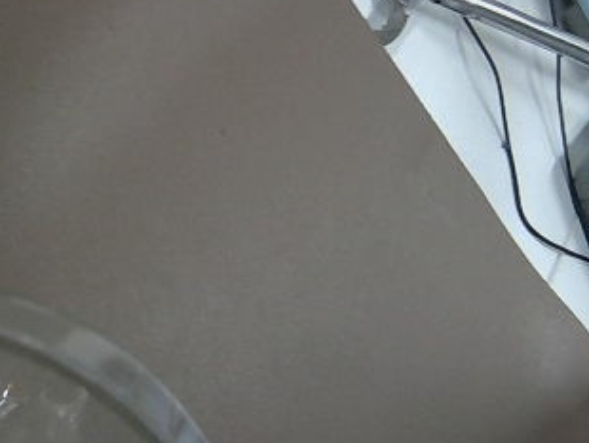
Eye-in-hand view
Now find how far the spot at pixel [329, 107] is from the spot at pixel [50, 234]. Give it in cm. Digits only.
15.1
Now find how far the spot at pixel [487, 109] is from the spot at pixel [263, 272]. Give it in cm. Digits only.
37.5
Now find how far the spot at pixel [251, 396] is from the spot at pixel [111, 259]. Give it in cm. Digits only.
7.3
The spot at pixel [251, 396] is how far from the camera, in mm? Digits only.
321
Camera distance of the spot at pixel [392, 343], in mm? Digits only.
380
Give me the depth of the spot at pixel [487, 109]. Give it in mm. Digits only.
665
